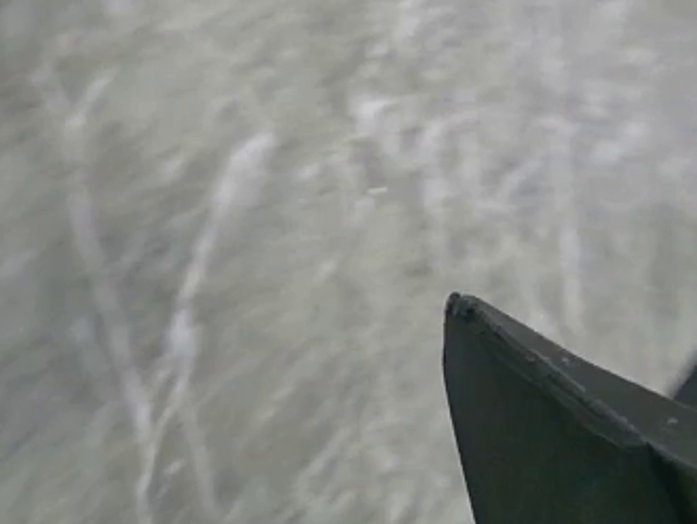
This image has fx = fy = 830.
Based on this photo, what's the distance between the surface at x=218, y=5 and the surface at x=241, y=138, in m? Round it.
0.06 m.
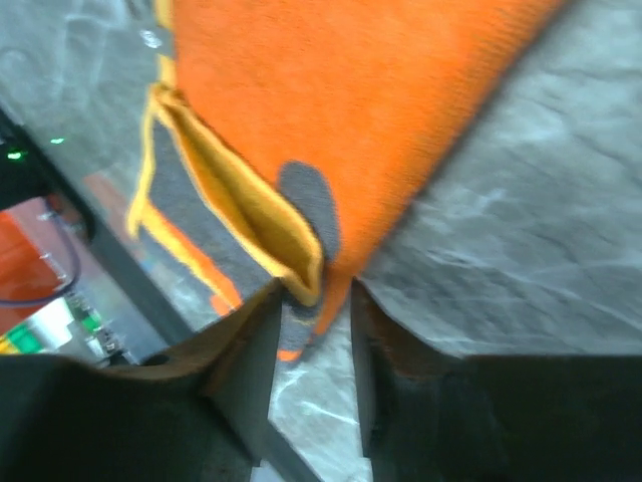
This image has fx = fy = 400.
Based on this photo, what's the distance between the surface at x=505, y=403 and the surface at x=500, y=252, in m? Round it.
0.09 m.
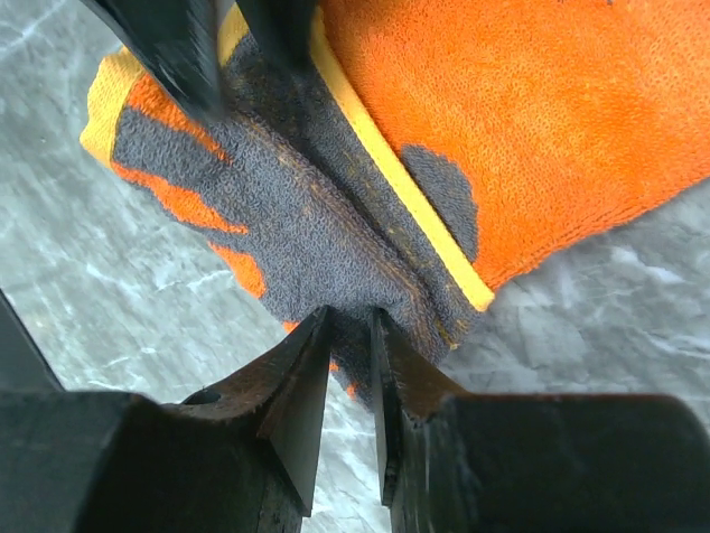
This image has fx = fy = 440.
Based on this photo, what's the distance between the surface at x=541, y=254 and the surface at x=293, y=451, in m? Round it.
0.08 m.
